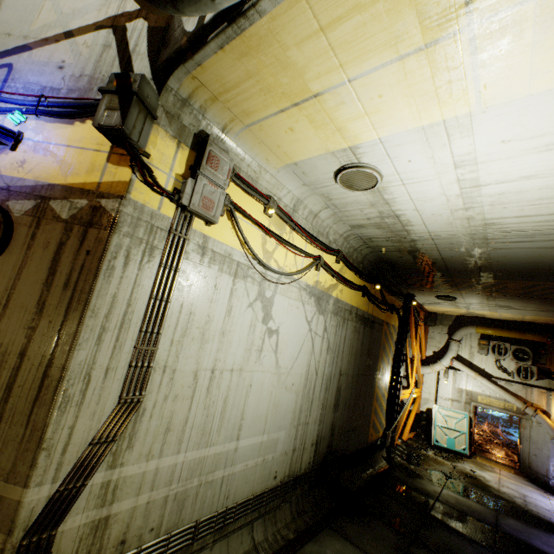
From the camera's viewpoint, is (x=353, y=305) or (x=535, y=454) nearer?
(x=353, y=305)

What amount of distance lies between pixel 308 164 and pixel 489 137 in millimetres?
2618

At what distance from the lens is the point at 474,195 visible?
4891 mm

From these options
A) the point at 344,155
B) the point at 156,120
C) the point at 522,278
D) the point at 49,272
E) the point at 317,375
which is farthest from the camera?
the point at 522,278

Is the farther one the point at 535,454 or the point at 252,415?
the point at 535,454

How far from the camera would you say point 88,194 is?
3.50 m

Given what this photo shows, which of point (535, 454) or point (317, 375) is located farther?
point (535, 454)

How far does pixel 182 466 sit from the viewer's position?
421 centimetres

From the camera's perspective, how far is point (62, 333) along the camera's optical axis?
124 inches

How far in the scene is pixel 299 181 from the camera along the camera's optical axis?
5.61 metres

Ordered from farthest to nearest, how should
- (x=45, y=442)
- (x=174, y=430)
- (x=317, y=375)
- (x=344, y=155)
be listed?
1. (x=317, y=375)
2. (x=344, y=155)
3. (x=174, y=430)
4. (x=45, y=442)

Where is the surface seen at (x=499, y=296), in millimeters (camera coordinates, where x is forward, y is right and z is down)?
(10672, 8554, 750)

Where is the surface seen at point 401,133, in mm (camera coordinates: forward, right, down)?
(3887, 1743, -2010)

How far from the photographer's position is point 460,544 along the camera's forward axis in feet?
22.4

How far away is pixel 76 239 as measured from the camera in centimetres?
338

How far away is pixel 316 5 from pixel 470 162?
307 centimetres

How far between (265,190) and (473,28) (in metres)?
3.54

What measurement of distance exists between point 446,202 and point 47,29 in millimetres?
7114

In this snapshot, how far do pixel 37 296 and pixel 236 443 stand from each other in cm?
394

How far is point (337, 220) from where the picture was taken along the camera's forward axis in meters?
6.99

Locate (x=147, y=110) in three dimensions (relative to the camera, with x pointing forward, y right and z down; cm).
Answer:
(352, -165, -212)

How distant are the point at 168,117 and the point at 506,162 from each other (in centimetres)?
485

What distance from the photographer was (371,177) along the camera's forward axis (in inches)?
194
